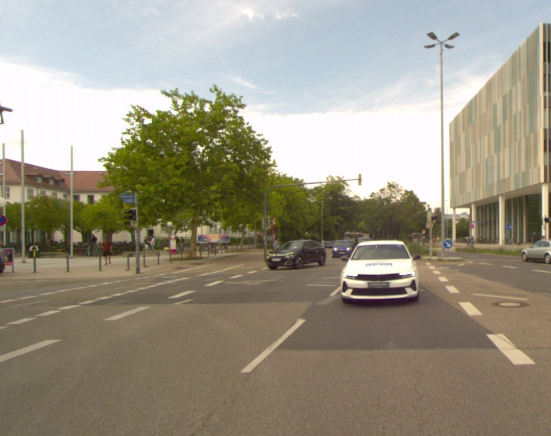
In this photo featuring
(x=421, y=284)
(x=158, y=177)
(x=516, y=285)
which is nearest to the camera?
(x=516, y=285)

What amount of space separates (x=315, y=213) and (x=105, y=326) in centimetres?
6242

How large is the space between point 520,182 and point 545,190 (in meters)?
6.42

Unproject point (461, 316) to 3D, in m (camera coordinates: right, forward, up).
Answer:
(3.75, 7.42, -2.00)

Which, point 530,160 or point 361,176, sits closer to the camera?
point 361,176

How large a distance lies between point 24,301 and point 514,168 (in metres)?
56.4

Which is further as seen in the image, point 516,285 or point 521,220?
point 521,220

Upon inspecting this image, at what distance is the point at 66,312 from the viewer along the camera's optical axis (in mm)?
11302

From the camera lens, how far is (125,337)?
320 inches

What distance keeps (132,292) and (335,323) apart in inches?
352

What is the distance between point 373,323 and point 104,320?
5.94m

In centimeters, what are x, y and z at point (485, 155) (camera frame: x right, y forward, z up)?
(3623, 6363, 1106)

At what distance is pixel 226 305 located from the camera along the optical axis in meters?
10.9

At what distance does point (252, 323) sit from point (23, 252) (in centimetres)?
4286

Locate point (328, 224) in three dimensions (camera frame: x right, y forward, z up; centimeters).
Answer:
(1050, 7618, -117)

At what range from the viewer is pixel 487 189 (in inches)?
2459

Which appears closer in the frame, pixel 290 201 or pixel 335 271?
pixel 335 271

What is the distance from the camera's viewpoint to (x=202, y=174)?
91.1ft

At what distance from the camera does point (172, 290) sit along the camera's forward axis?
1460 centimetres

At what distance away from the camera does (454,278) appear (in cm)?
1406

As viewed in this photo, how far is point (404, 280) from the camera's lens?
8160mm

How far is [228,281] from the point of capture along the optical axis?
56.1 ft

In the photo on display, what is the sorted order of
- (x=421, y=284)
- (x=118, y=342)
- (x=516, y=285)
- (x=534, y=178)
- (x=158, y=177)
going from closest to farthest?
1. (x=118, y=342)
2. (x=516, y=285)
3. (x=421, y=284)
4. (x=158, y=177)
5. (x=534, y=178)
